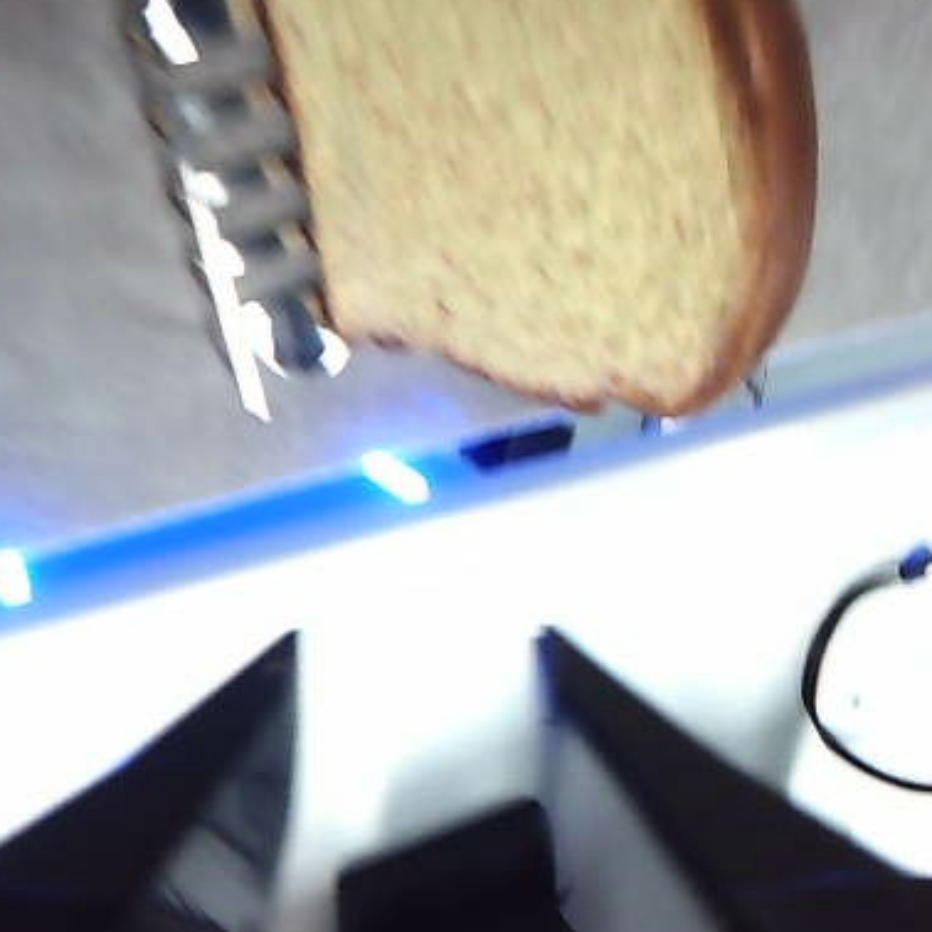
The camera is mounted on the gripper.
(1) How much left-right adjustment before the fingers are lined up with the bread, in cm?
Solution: 2.3 to the right
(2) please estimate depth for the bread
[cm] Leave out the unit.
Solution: 21.9
